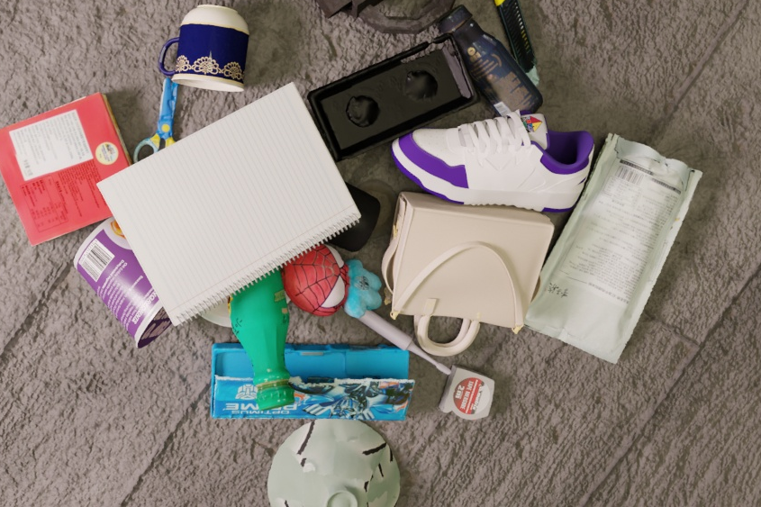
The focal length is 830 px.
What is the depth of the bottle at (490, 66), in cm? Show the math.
Opposite edges: (450, 12), (530, 114)
Actual span ~ 15.9 cm
Span in the image = sqrt((530 - 450)**2 + (114 - 12)**2) = 130 px
Distance from the camera = focal length * actual span / span in the image = 830 * 15.9 / 130 = 101.5 cm
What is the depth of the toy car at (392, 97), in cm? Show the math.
Opposite edges: (319, 129), (465, 66)
Actual span ~ 19.3 cm
Span in the image = sqrt((465 - 319)**2 + (129 - 66)**2) = 159 px
Distance from the camera = focal length * actual span / span in the image = 830 * 19.3 / 159 = 100.7 cm
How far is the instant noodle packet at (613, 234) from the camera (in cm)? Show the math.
Opposite edges: (655, 150), (568, 343)
Actual span ~ 27.0 cm
Span in the image = sqrt((655 - 568)**2 + (343 - 150)**2) = 212 px
Distance from the camera = focal length * actual span / span in the image = 830 * 27.0 / 212 = 105.7 cm
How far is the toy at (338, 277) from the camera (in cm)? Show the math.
Opposite edges: (288, 262), (379, 307)
Actual span ~ 12.2 cm
Span in the image = sqrt((379 - 288)**2 + (307 - 262)**2) = 102 px
Distance from the camera = focal length * actual span / span in the image = 830 * 12.2 / 102 = 99.3 cm
